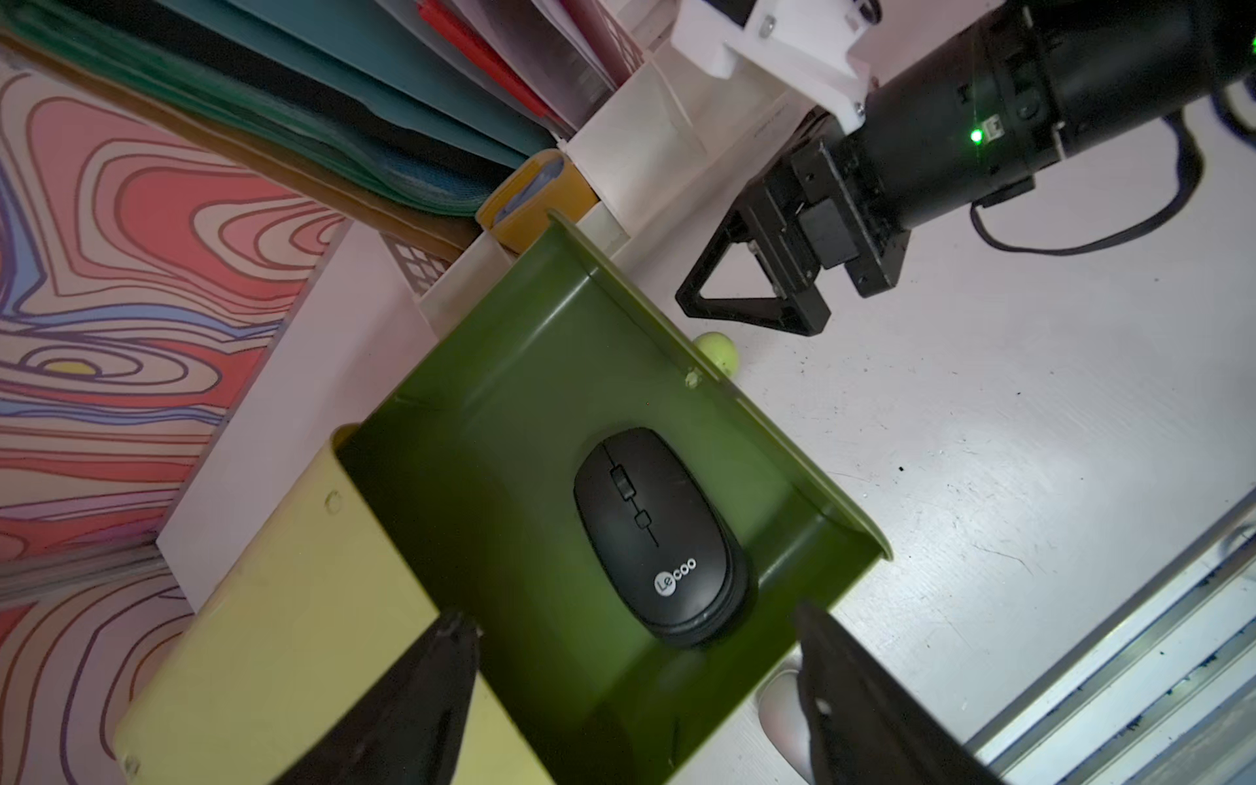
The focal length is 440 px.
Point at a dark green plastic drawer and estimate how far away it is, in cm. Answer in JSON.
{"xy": [564, 364], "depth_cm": 24.7}
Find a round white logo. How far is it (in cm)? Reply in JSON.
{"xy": [664, 581], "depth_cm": 19.1}
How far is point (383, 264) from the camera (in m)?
0.482
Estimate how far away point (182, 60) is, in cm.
17.4
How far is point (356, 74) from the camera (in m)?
0.216
